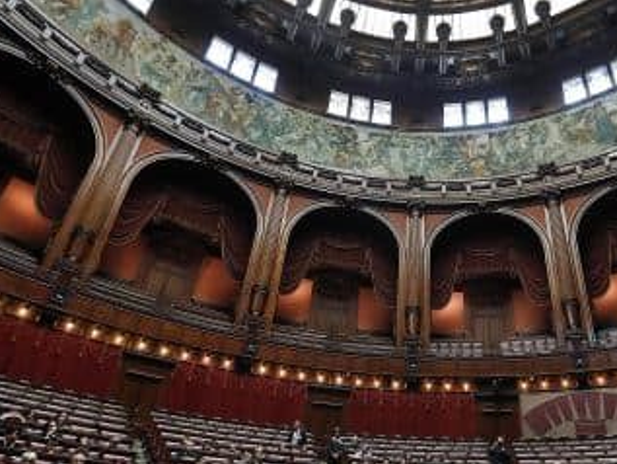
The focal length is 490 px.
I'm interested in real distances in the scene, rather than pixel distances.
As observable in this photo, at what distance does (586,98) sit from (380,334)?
1204 centimetres

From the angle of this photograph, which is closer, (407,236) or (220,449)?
(220,449)

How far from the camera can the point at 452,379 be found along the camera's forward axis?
581 inches

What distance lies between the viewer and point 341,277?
19541 mm

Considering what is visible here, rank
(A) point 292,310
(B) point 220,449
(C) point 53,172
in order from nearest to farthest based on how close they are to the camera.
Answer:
(B) point 220,449 → (C) point 53,172 → (A) point 292,310

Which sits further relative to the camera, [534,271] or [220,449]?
[534,271]

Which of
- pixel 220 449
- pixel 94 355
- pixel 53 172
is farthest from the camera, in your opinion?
pixel 53 172

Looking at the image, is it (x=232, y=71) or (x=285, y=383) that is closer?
(x=285, y=383)

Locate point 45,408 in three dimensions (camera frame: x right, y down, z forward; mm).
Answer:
(-4931, 3468, 10715)

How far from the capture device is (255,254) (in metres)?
16.8

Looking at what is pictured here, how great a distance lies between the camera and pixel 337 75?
70.5 feet

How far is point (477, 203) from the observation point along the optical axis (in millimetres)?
17667

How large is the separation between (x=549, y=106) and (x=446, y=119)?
4.29 metres

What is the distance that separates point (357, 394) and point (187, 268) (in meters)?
7.85

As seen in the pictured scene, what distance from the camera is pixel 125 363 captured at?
14088 mm

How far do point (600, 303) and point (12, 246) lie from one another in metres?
18.8

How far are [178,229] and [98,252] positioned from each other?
4.31 metres

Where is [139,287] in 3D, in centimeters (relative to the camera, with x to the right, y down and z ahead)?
(-534, 189, 1782)

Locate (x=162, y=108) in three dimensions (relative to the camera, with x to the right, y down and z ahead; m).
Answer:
(-4.35, -3.84, 17.23)

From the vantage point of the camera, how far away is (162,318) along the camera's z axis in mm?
14584

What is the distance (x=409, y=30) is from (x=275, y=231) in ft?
36.9

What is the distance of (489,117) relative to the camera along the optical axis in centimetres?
2015

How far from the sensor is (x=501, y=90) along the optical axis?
20.3 metres
